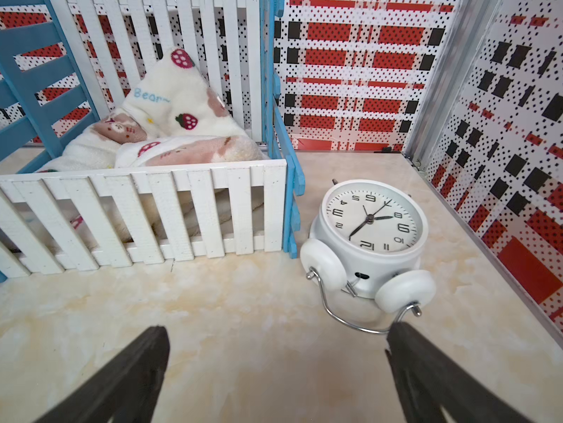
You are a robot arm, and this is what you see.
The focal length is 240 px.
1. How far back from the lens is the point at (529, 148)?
It's roughly 30.7 centimetres from the lens.
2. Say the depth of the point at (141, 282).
23.0 centimetres from the camera.
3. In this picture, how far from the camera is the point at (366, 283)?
I'd say 22.0 centimetres.
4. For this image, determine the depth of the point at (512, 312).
Roughly 23.1 centimetres.
